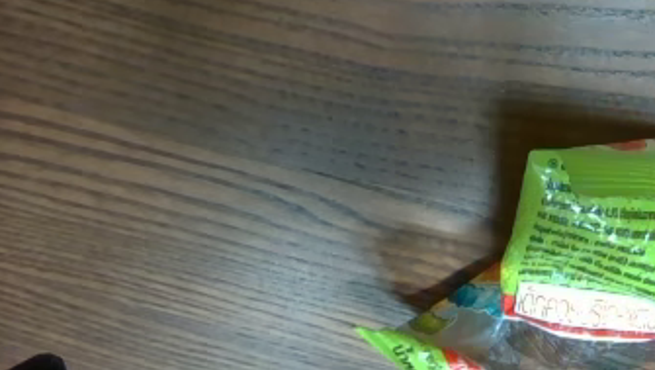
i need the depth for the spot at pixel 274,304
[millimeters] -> Maybe 244 mm.
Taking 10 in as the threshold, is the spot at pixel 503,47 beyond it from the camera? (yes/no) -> No
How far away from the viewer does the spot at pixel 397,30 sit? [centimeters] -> Its depth is about 19 cm.
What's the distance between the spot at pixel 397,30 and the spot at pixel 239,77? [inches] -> Somewhere around 2 in.
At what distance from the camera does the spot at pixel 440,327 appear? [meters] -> I'd estimate 0.20 m.
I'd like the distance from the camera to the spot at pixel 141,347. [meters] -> 0.26 m or so.
